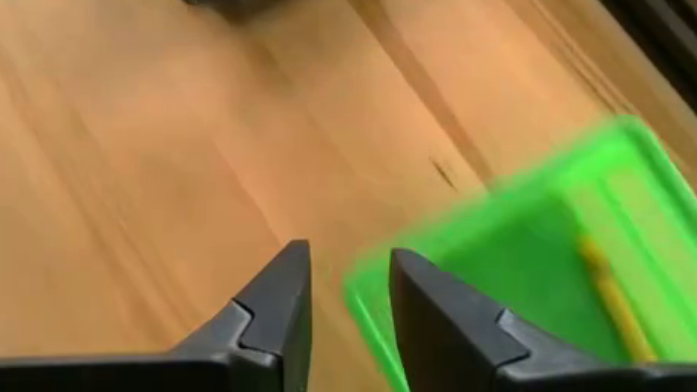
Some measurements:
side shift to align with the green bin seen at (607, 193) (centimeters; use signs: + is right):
9.7
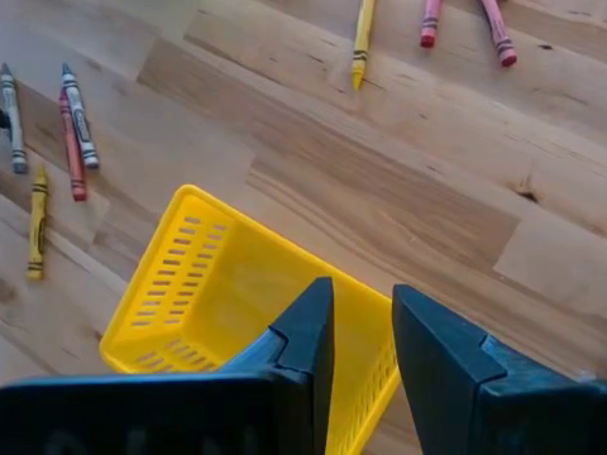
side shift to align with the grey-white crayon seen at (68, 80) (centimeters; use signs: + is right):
-22.1
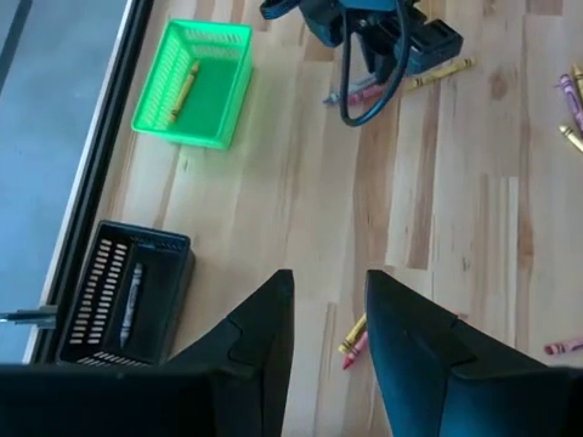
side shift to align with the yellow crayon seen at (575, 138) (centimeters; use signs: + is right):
28.8
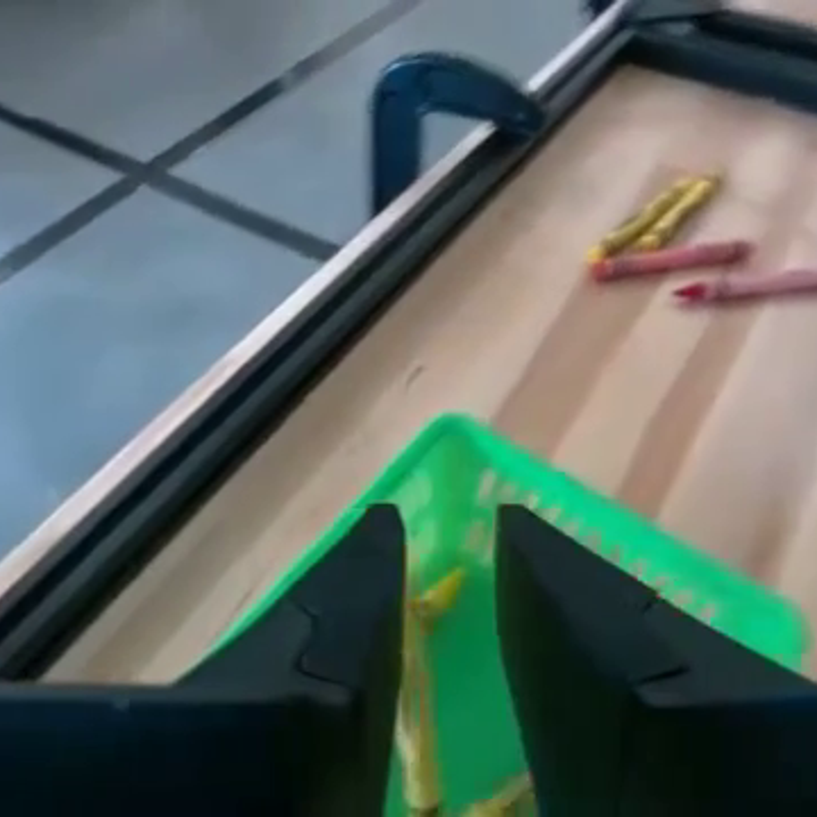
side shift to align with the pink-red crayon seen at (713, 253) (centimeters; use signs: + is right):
14.4
